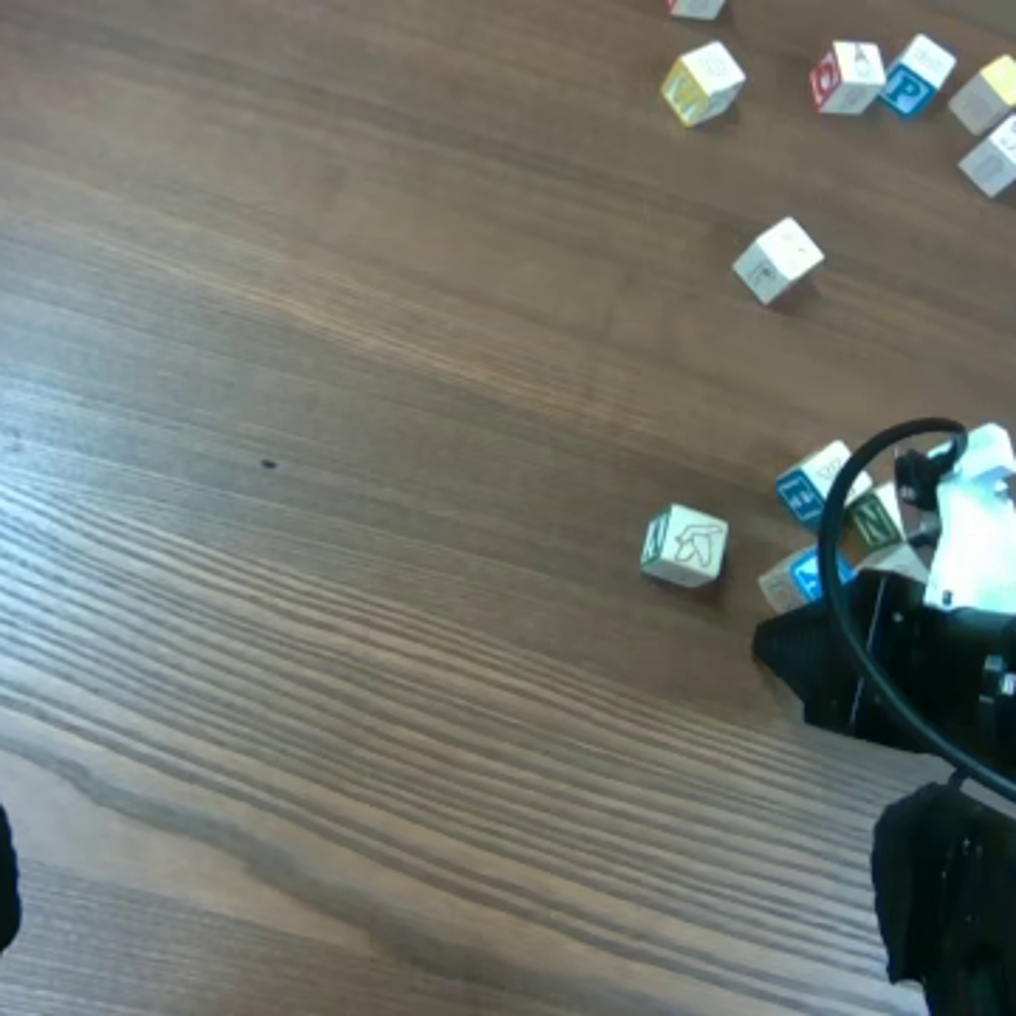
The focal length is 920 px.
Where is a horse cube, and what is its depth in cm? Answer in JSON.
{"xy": [845, 74], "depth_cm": 54.2}
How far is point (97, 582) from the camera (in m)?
0.415
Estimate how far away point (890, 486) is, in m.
0.471
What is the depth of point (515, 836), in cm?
41.8
